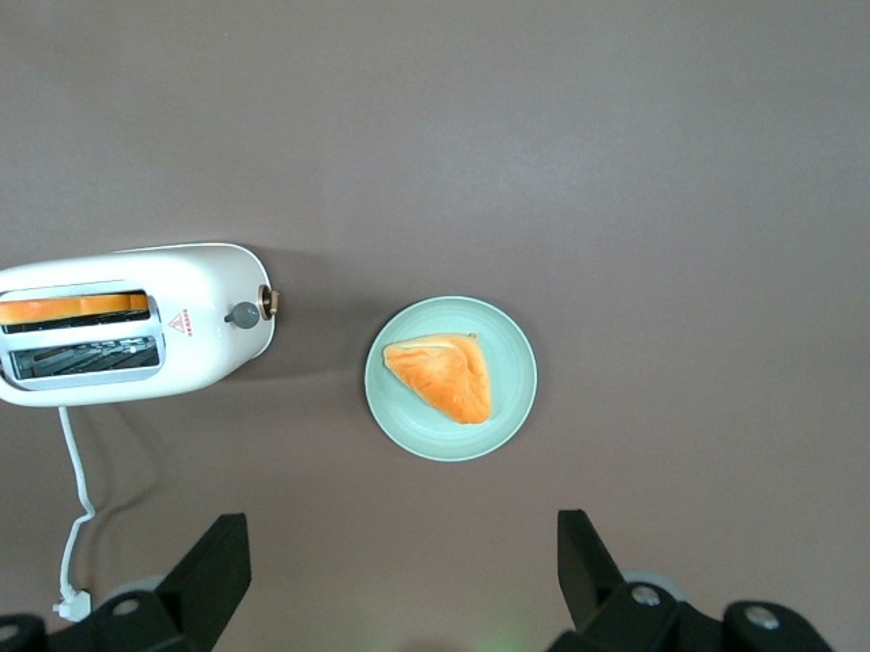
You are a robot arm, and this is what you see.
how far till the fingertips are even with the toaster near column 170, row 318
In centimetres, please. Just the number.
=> 29.8
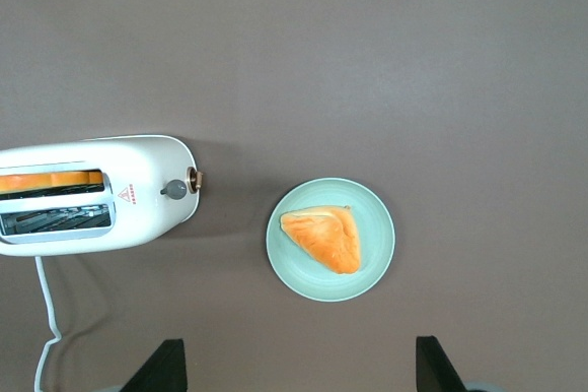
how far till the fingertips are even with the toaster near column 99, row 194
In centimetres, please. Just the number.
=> 29.9
